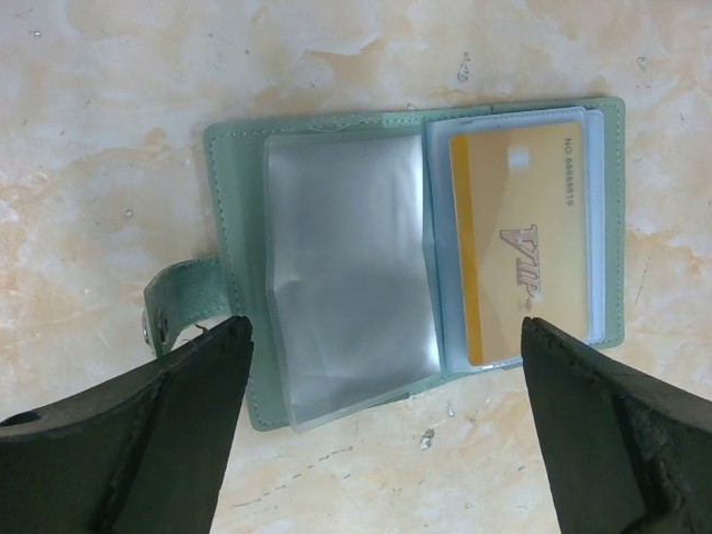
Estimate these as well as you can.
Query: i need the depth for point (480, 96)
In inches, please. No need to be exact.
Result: About 7 in.
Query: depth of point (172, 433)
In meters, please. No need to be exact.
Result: About 0.10 m.
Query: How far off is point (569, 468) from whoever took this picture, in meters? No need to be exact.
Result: About 0.11 m.
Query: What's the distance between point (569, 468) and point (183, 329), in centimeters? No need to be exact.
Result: About 12 cm.
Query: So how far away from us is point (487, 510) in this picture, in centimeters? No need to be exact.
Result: About 21 cm.
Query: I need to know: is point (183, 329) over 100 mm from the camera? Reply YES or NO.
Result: YES.
